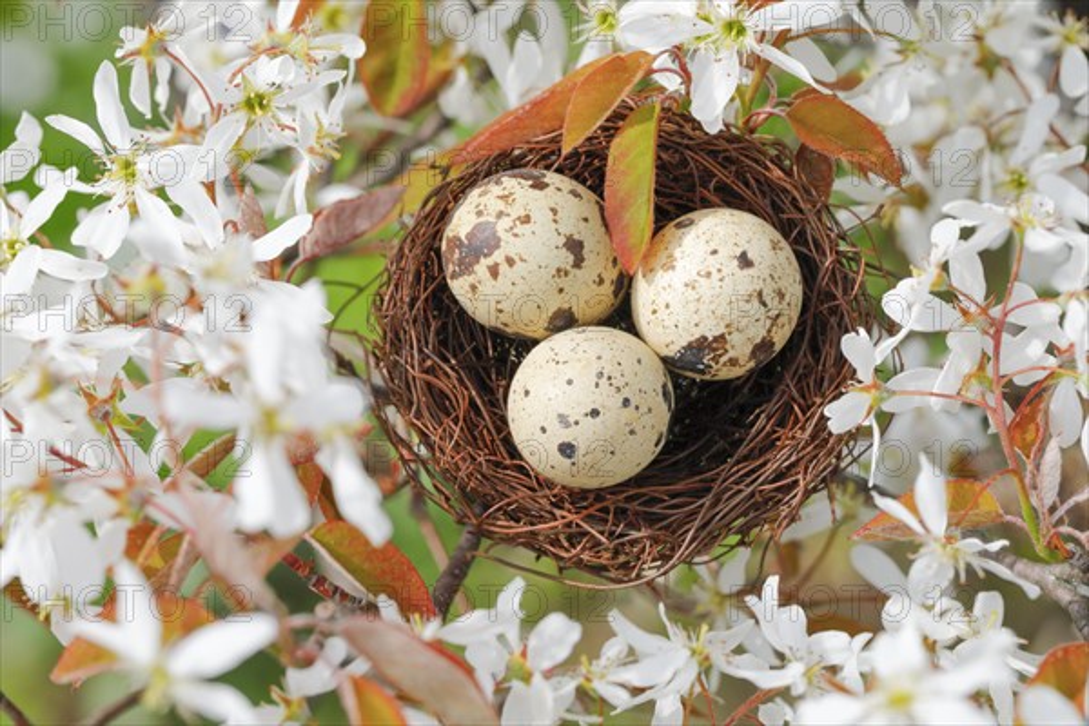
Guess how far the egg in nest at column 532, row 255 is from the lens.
33.6 cm

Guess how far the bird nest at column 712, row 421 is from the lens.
35.6 cm

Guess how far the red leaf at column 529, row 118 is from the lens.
32.6 cm

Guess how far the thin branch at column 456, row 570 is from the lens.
34.0 cm

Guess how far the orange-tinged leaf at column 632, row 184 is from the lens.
32.5 cm

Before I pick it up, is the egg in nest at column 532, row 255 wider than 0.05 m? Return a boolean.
false

